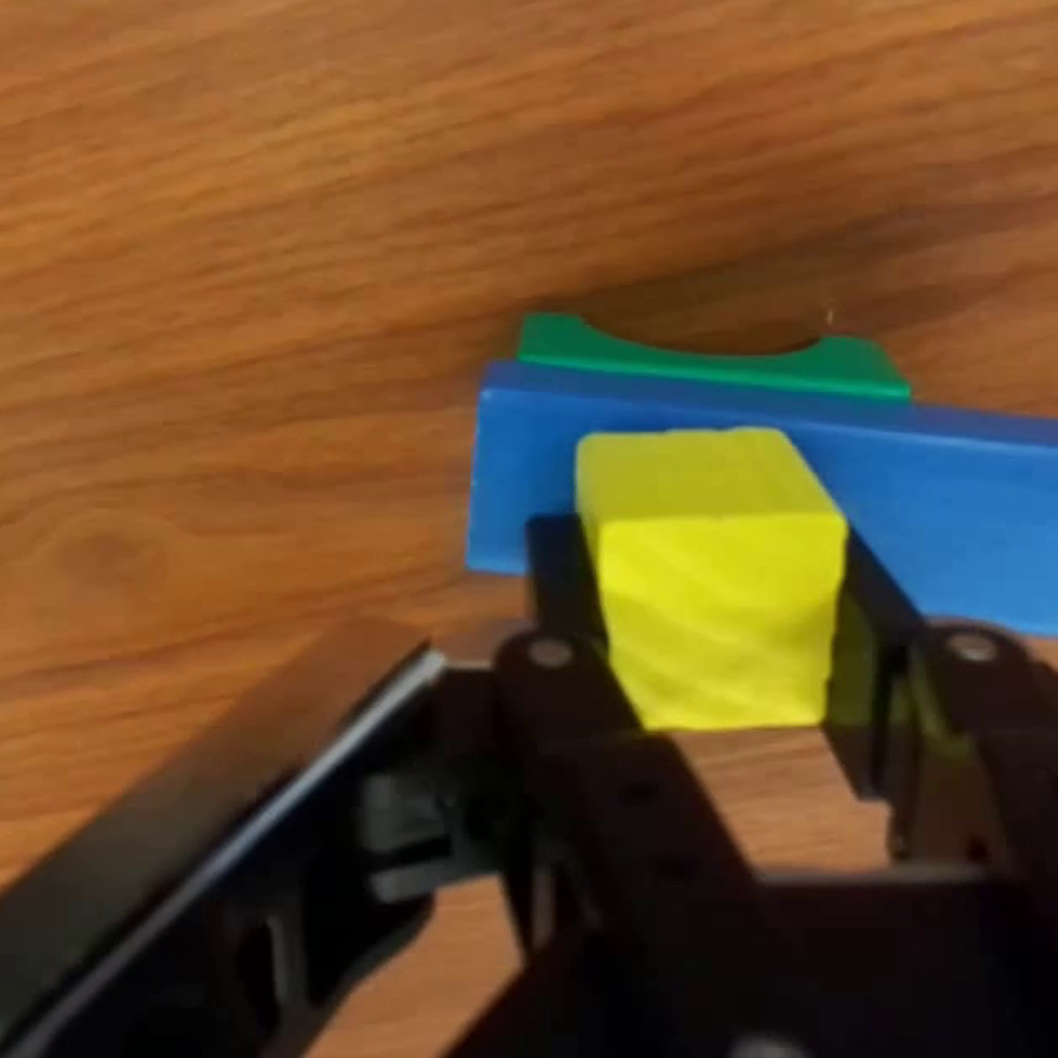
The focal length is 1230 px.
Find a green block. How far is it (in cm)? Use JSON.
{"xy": [842, 369], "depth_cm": 18.7}
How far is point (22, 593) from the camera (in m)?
0.240
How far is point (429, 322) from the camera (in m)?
0.210
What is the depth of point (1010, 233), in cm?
19.5
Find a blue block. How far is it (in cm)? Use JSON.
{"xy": [976, 494], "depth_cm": 16.7}
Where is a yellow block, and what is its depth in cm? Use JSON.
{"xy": [717, 528], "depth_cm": 14.5}
